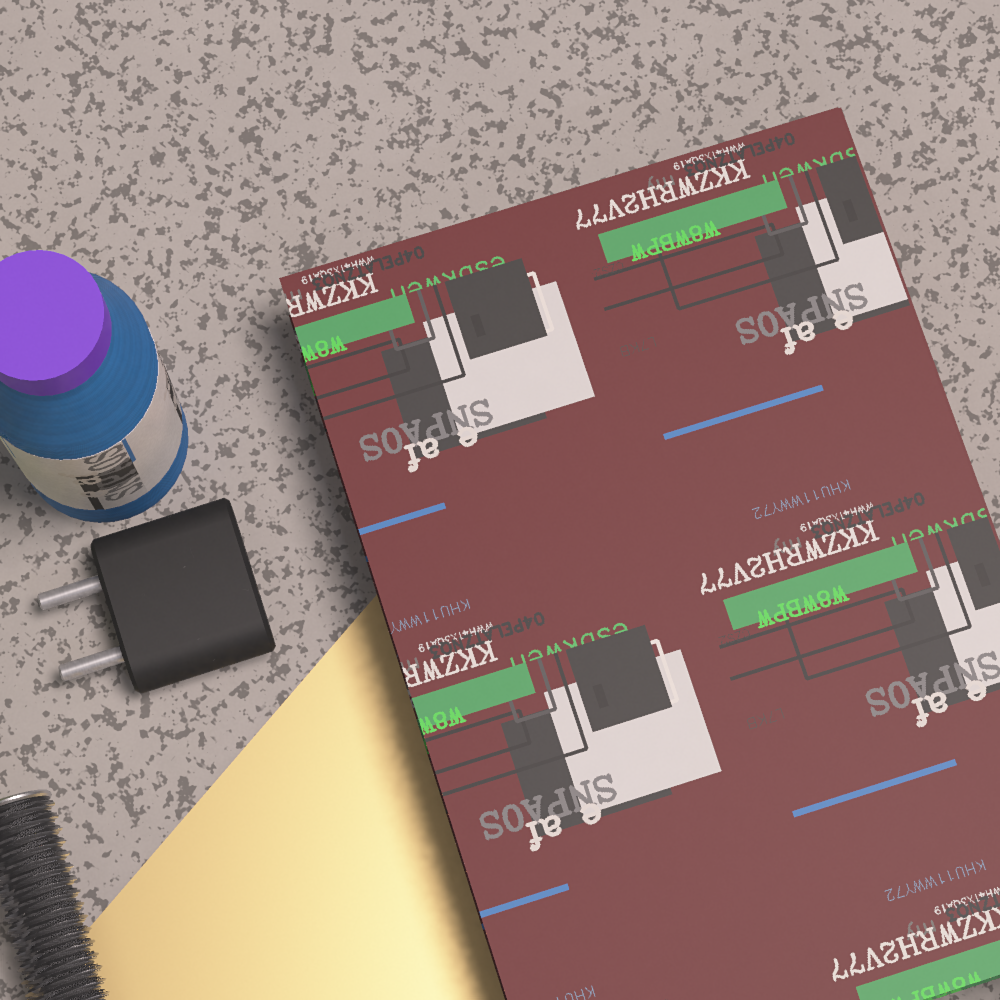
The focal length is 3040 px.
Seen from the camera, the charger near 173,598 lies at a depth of 75.4 centimeters.
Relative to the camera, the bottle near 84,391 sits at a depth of 68.5 centimeters.
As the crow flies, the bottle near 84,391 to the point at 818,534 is 18.2 centimeters.
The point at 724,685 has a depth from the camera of 73.0 centimeters.
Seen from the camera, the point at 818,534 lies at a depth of 73.9 centimeters.
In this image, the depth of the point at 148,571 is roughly 75.5 centimeters.
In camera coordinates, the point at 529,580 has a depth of 73.7 centimeters.
